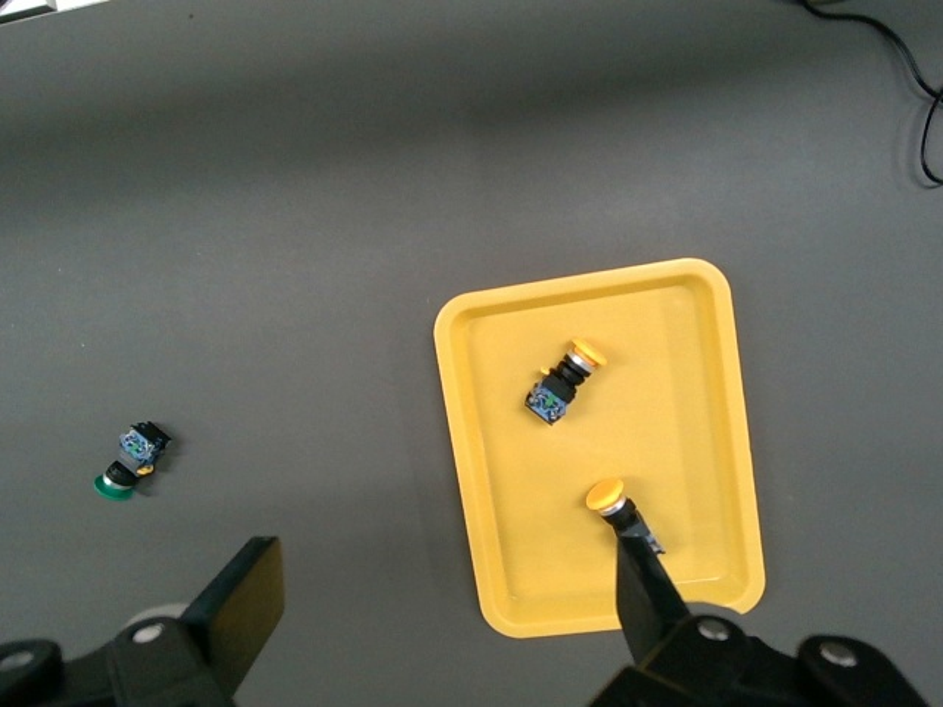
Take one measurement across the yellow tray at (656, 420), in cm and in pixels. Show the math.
Actual size ~ 26.5 cm
Edges: (457, 469), (746, 431)
Apparent size = sqrt((746 - 457)**2 + (469 - 431)**2) = 291 px
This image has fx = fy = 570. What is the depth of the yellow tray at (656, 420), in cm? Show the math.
Depth = focal length * actual size / apparent size = 570 * 26.5 / 291 = 51.9 cm
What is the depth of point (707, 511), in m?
0.544
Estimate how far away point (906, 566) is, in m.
0.530
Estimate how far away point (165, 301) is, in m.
0.590
